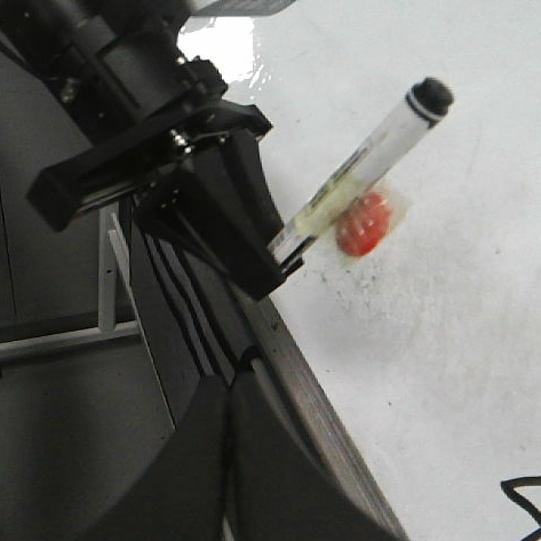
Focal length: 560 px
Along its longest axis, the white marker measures 4 in.
